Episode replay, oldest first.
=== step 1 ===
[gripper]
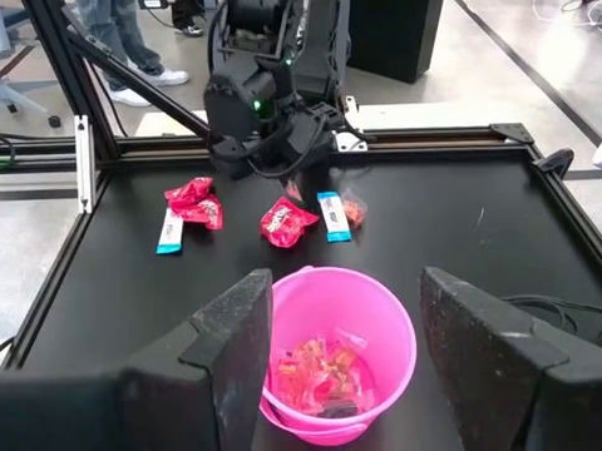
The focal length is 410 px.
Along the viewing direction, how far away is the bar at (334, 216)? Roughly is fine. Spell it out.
Twenty-four inches.
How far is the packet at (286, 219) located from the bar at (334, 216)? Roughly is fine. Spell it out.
Three inches.
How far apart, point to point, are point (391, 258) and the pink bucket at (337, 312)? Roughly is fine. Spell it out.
Six inches.
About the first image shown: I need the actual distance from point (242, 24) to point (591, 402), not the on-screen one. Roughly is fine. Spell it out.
Eighteen inches.
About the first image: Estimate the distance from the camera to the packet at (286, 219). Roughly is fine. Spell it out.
Twenty-three inches.
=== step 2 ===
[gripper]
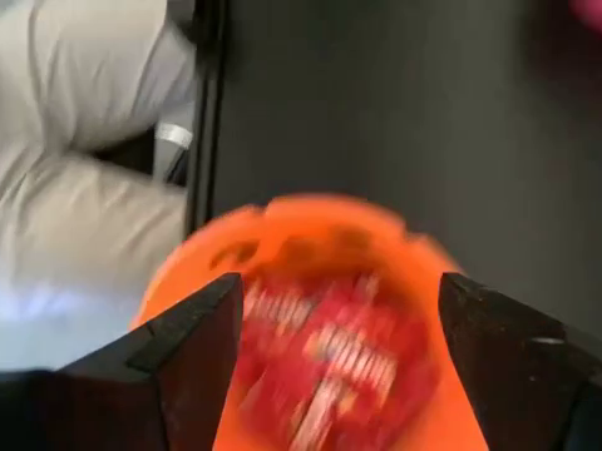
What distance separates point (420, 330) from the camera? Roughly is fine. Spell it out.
Ten inches.
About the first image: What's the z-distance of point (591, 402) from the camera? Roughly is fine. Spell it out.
Two inches.
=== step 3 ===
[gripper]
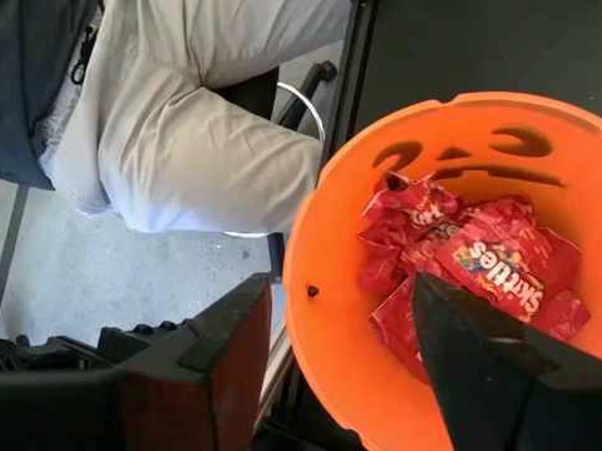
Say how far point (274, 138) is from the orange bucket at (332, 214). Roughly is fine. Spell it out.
Fifteen inches.
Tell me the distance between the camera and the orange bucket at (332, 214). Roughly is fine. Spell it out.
Nine inches.
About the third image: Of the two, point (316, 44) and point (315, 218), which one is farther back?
Point (316, 44).
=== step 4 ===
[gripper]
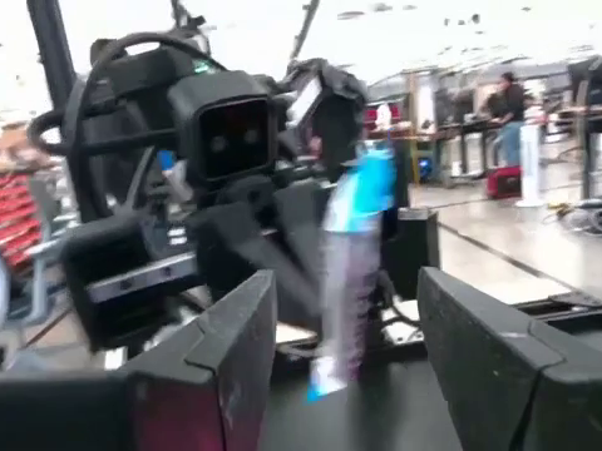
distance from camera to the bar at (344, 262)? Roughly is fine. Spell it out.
Four inches.
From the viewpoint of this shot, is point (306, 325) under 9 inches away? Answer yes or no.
Yes.
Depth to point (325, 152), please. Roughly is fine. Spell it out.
Twenty-two inches.
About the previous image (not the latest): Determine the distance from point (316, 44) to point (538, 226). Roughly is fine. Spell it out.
Twenty-one inches.
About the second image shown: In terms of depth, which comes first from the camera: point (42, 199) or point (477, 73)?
Point (477, 73).
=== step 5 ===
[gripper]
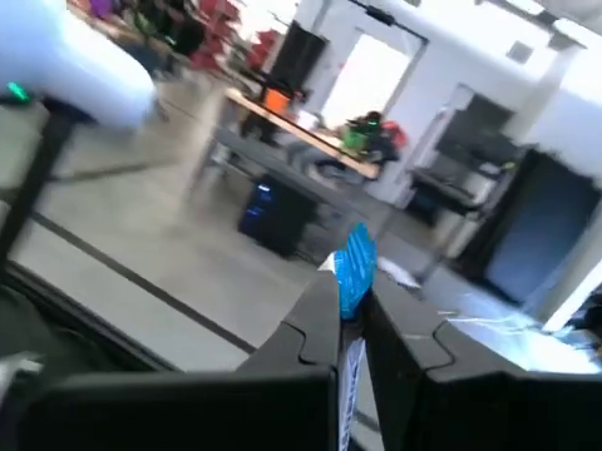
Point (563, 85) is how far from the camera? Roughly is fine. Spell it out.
One hundred sixty-six inches.
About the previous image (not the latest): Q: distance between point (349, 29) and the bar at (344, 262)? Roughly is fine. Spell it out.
Two hundred twenty-one inches.
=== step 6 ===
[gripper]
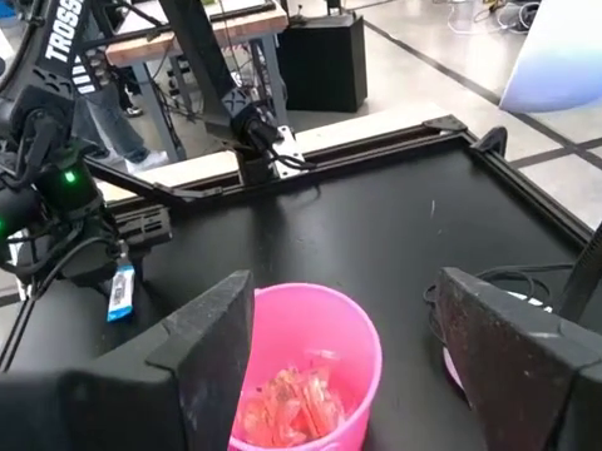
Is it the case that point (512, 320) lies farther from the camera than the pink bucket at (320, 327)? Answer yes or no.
No.
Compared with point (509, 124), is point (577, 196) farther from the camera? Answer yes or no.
No.
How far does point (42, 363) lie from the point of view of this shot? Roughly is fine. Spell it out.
Nineteen inches.
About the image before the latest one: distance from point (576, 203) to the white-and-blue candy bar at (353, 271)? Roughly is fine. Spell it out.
Two hundred three inches.
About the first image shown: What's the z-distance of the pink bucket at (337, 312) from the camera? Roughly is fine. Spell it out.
Sixteen inches.
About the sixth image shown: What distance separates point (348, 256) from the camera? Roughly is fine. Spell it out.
Twenty-two inches.
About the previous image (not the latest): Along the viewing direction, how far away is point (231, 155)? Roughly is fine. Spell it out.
One hundred thirty-nine inches.
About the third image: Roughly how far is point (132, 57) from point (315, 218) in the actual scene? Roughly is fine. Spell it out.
Twenty inches.
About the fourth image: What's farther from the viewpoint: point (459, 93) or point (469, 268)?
Point (459, 93).
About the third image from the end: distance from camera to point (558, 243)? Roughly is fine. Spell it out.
One hundred thirty-four inches.
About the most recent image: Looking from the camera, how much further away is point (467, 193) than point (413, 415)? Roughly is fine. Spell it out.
Nine inches.
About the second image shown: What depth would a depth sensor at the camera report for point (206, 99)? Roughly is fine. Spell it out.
Fourteen inches.
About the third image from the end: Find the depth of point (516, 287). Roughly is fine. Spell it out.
One hundred six inches.
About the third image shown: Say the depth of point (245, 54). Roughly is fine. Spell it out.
Twenty-five inches.
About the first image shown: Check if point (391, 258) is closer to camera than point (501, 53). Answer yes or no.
Yes.
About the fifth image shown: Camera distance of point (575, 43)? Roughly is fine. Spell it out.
One hundred sixty-three inches.
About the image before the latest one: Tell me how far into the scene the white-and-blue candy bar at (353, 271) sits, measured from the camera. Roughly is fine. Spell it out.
Four inches.
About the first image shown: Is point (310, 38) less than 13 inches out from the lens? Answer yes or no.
No.
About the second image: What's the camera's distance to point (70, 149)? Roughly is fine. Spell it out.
Twenty-four inches.
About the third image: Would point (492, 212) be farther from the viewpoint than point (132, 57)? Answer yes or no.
No.
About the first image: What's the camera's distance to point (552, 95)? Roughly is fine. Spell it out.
Ninety-eight inches.
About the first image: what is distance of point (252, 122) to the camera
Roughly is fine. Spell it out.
Seventeen inches.
